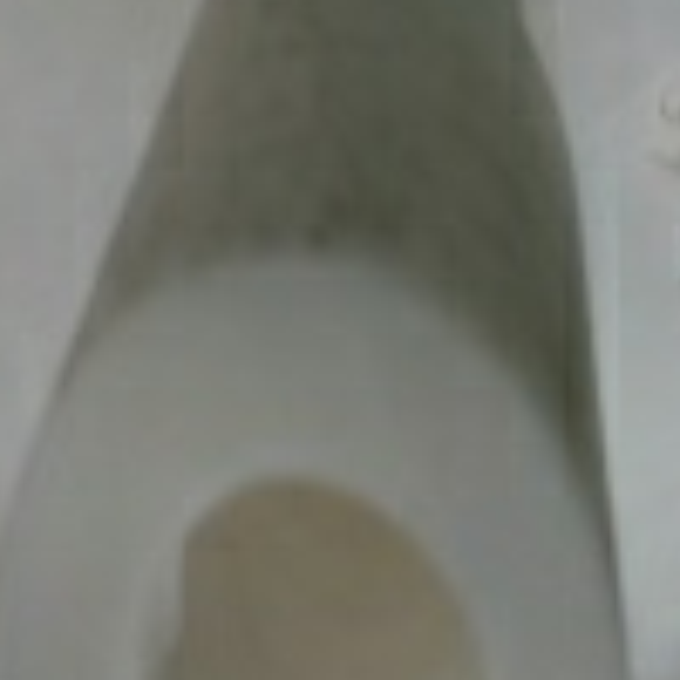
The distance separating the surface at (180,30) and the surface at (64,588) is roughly 94 millimeters.
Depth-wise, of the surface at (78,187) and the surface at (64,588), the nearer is the surface at (64,588).
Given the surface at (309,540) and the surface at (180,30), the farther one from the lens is the surface at (180,30).
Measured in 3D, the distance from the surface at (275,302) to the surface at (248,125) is 13 millimeters.
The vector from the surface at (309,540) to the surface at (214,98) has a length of 22 millimeters.
